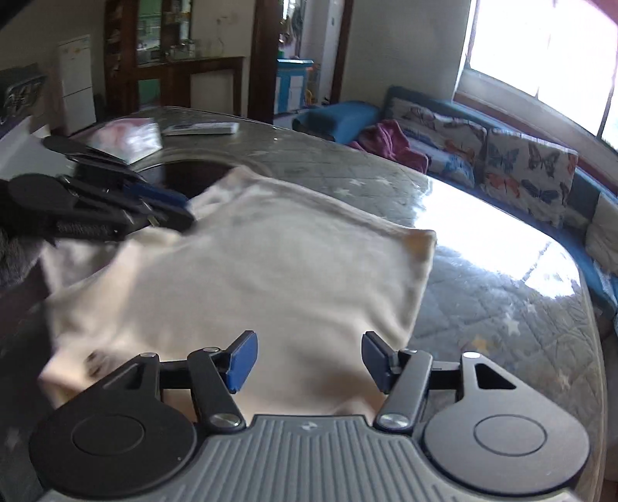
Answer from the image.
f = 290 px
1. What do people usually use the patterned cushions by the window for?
Leaning on and sitting comfortably.
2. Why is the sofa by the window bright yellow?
It's actually blue, not yellow.
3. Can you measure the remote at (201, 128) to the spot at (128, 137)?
~17.7 centimeters
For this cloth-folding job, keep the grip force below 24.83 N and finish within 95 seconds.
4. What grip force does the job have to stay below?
The grip force has to stay below 24.83 N.
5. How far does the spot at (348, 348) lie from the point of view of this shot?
~19.8 centimeters
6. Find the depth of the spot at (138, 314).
~19.7 centimeters
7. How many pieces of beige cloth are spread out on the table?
There is one beige cloth on the table.
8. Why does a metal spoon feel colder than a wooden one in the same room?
Metal conducts heat away from your hand faster than wood does.
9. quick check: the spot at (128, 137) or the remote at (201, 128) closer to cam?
The spot at (128, 137)
